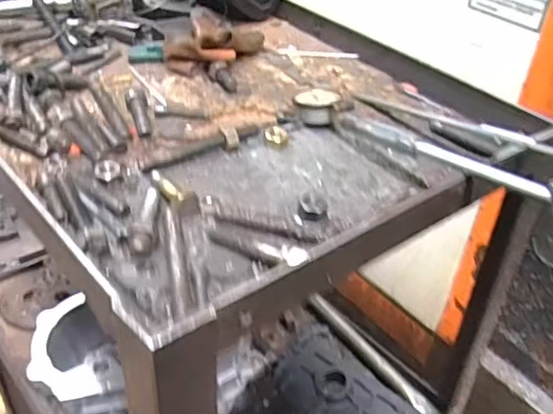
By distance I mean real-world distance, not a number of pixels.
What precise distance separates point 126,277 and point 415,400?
0.632 metres

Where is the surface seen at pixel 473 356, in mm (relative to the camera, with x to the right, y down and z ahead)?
(267, 203, 797)

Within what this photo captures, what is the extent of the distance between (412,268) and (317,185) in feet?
1.657

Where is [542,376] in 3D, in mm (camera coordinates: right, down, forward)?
(432, 275, 953)

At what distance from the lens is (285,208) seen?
544 mm

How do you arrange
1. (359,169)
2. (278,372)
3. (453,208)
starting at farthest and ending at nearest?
(278,372)
(359,169)
(453,208)

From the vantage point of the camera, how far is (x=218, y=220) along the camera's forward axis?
0.522m

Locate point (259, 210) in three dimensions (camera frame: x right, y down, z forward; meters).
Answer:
(-0.015, 0.003, 0.540)

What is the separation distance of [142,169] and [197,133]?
86mm

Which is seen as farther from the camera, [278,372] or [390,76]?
[278,372]

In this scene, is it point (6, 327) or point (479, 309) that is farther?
point (6, 327)

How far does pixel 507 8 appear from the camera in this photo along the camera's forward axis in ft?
2.492

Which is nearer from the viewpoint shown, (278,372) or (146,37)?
(146,37)

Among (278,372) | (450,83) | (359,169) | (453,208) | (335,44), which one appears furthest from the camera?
(278,372)

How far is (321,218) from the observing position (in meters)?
0.524

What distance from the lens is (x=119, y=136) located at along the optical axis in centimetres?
60.2

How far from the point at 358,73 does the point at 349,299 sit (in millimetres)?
537

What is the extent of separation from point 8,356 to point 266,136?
0.677 metres

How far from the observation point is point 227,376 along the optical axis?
0.825 m

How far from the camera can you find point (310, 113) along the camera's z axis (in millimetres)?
657

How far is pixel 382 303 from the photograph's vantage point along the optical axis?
3.671 feet

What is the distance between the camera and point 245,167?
1.948 ft

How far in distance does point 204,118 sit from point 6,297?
581 millimetres
